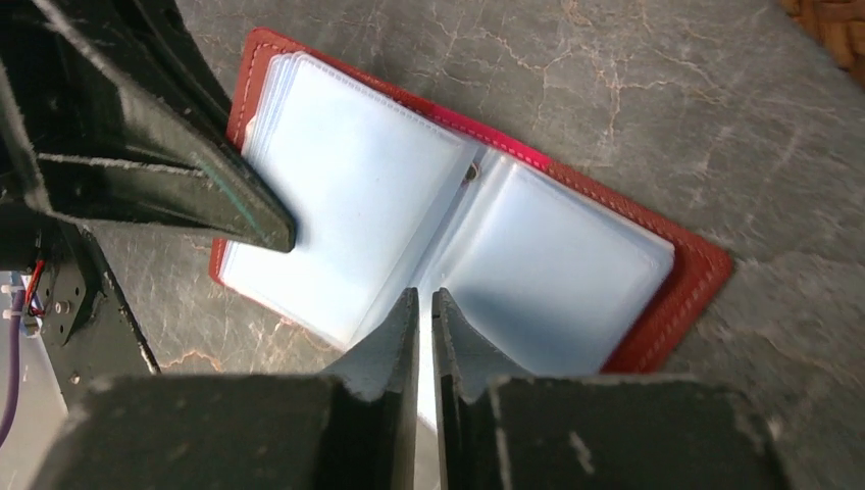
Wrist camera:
Operator: If the brown woven basket near (838, 20) is moved to line up with the still gripper, must that move be to the right?
Robot: no
Operator: Going by the photo, to move the brown woven basket near (838, 20) to where the leather near (704, 264) is, would you go right or left?
Robot: left
Operator: For moving the leather near (704, 264) to the brown woven basket near (838, 20), state the direction in the image: up or down.
Robot: up
